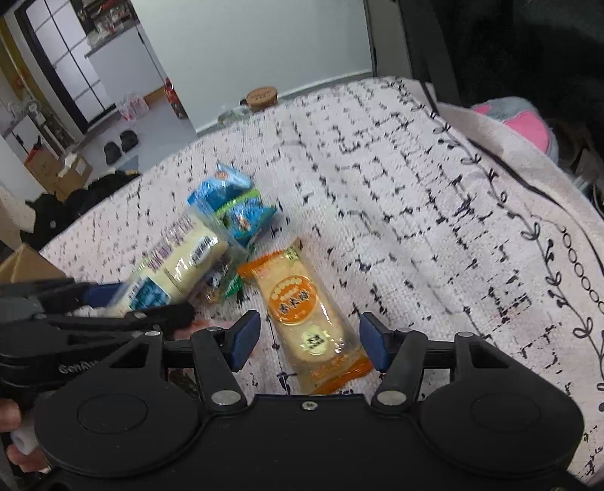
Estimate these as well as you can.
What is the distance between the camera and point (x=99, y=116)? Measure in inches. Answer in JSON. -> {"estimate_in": 83.3}
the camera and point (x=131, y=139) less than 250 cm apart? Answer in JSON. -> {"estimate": true}
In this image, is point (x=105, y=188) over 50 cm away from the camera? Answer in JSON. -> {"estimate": true}
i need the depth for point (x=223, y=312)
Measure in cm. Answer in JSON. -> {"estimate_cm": 20.2}
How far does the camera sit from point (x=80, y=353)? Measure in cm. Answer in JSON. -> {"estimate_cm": 8.3}
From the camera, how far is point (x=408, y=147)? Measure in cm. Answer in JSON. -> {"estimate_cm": 22.8}
